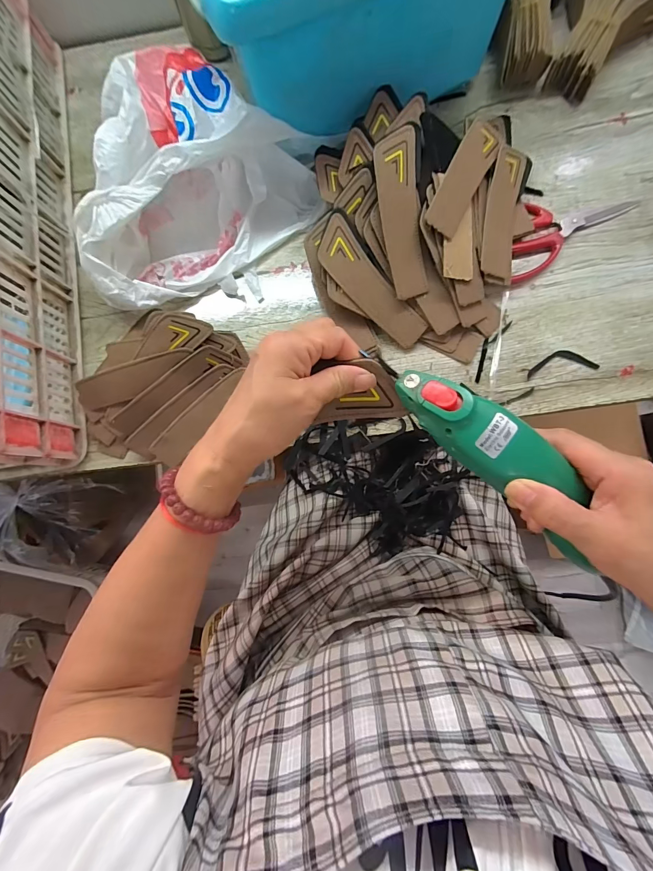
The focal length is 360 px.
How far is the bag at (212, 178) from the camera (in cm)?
40.5
